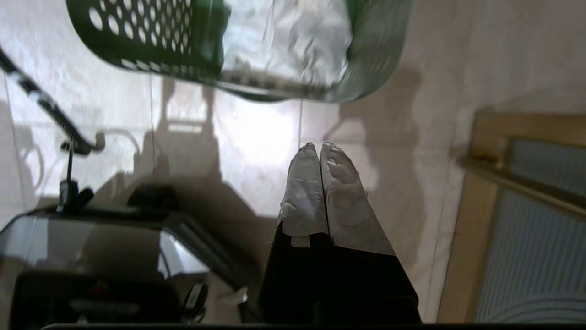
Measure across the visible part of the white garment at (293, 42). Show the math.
Actual size ≈ 25.2 cm
Edges: (222, 41), (349, 43)
Size in pixels = √((349 − 222)² + (43 − 41)²) = 127 px
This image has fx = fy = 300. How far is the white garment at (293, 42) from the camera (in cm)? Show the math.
Distance = focal length × actual size / size in pixels = 300 × 25.2 / 127 = 59.5 cm
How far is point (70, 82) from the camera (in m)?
0.64
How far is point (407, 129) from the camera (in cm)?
62.6
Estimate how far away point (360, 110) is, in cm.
62.3
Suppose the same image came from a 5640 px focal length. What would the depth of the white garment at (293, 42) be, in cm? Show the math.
Distance = focal length × actual size / size in pixels = 5640 × 25.2 / 127 = 1119.1 cm
